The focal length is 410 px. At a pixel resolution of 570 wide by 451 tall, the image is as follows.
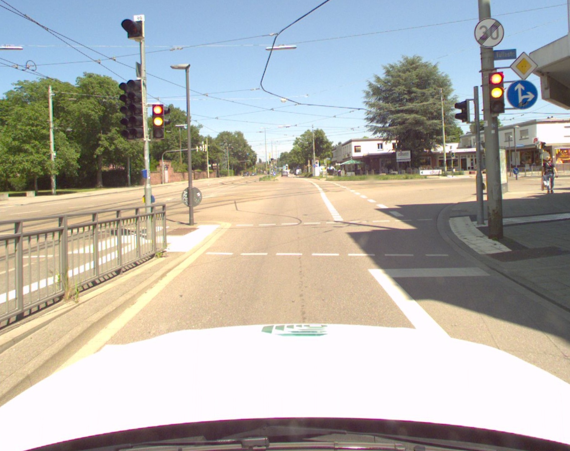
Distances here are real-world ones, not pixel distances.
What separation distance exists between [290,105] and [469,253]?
18760mm

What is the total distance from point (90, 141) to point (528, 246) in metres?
51.1

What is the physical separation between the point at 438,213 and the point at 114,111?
4665 centimetres

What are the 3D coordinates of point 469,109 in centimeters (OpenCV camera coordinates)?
(476, -294, 1009)

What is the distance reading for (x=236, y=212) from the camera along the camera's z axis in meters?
15.5

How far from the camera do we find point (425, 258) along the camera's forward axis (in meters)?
7.21

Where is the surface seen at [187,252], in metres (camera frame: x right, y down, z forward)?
(-1.90, 0.49, 8.09)

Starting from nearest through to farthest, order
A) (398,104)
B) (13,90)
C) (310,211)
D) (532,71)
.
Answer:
1. (532,71)
2. (310,211)
3. (13,90)
4. (398,104)

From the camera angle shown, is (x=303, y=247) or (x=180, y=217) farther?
(x=180, y=217)

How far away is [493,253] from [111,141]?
49.5m

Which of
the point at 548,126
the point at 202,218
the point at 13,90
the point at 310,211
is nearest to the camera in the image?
the point at 202,218

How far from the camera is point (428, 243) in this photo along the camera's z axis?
8.51 m

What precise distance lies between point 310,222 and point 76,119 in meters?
42.8

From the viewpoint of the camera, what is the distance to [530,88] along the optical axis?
25.4 ft

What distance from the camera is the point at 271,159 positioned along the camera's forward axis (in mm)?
65232

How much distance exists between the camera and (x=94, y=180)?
56.3 meters

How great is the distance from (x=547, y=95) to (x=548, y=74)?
2.14ft

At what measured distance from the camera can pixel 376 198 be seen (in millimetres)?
20120

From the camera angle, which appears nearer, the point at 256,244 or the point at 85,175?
the point at 256,244

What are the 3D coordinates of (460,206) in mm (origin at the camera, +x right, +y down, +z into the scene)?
(6387, -712, 14693)

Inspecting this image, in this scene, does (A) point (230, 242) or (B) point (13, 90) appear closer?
(A) point (230, 242)

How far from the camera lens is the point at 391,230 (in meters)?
10.1

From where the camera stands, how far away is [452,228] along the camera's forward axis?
32.6ft
